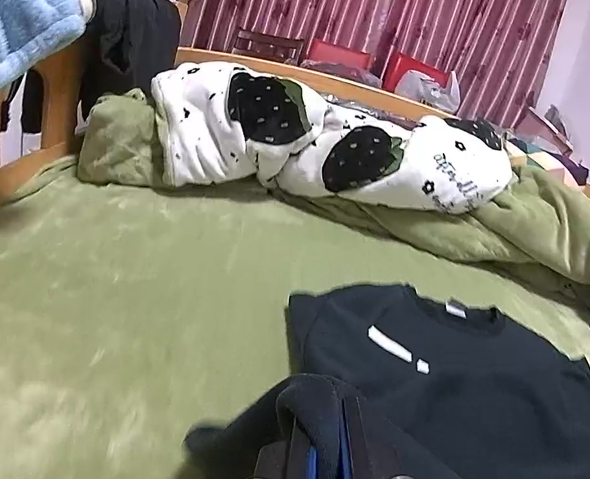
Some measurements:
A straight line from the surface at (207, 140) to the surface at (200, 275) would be 12 inches long.
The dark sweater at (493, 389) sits 16 inches from the camera.
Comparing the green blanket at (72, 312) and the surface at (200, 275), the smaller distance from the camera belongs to the green blanket at (72, 312).
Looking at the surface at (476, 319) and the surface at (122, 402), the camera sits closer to the surface at (122, 402).
